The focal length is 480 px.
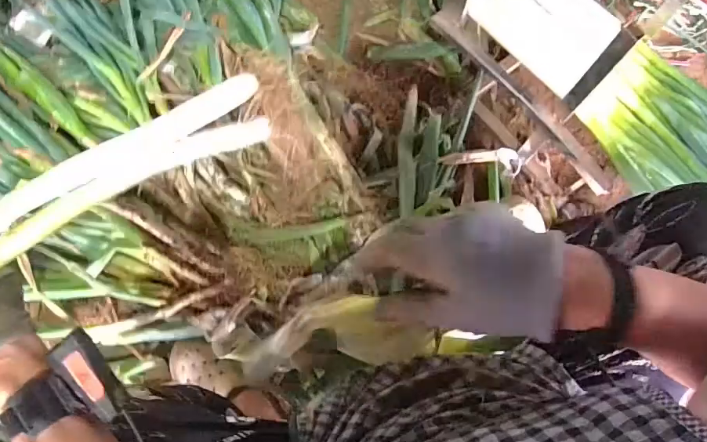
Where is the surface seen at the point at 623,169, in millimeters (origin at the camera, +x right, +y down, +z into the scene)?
(417, -94, 659)

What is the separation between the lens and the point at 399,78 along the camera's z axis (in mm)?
921

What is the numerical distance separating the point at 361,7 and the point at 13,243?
84.3 centimetres

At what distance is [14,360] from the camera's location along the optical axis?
10.82 inches

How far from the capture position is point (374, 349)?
24.50 inches

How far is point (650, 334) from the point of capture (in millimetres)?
272

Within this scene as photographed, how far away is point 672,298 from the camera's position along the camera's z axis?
27.6 centimetres

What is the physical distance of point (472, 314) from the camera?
0.29 m

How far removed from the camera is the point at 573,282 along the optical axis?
266mm

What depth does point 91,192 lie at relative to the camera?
0.34m

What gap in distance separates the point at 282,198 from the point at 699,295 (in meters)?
0.61

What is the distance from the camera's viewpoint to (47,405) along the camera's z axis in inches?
11.02

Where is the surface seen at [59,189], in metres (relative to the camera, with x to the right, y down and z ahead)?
(-0.227, -0.032, 0.326)

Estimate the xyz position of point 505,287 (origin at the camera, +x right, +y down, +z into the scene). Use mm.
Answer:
(92, 38, 279)
